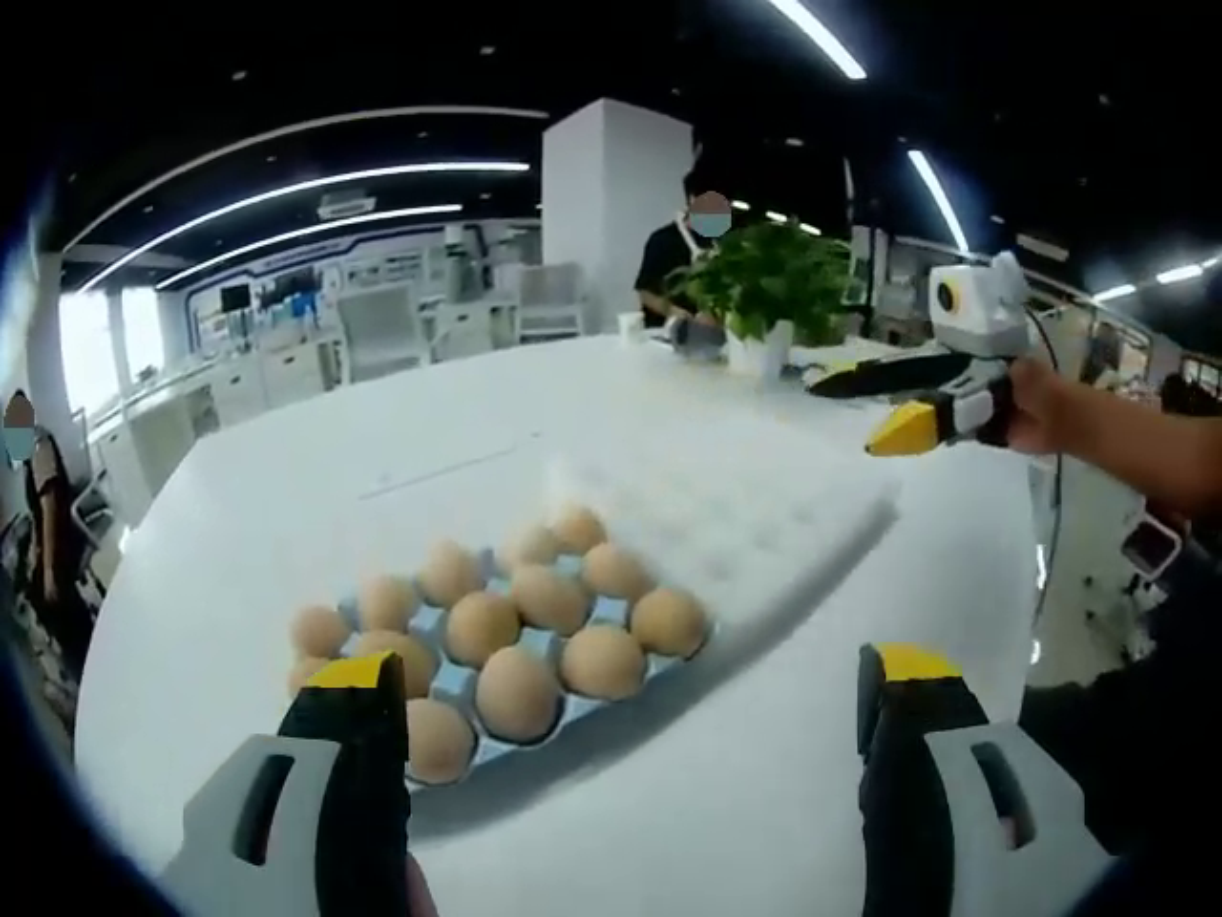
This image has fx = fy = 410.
Query: Distance from the pale tan egg @ (554, 602) to the plant @ (774, 272)?
(A) 140.3 cm (B) 70.0 cm
Result: (B)
Query: Do you know how wide the pale tan egg @ (554, 602) is?
(A) 7.5 cm (B) 4.4 cm
Result: (B)
Query: Which one is farther, camera-wise: the egg tray or the plant?
(A) the plant (B) the egg tray
Result: (A)
Query: Could you estimate how far the pale tan egg @ (554, 602) is from the camera?
(A) 32.3 cm (B) 20.8 cm
Result: (B)
